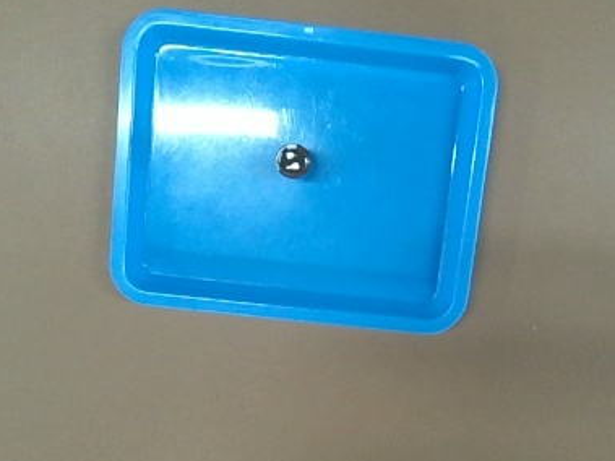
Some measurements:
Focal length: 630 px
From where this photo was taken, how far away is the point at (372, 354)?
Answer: 611 mm
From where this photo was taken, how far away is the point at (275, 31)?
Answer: 556 mm
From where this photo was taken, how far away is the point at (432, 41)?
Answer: 560 mm
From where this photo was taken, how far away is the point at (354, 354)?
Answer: 611 mm
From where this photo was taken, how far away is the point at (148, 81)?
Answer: 584 mm
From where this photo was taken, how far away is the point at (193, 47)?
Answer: 587 mm
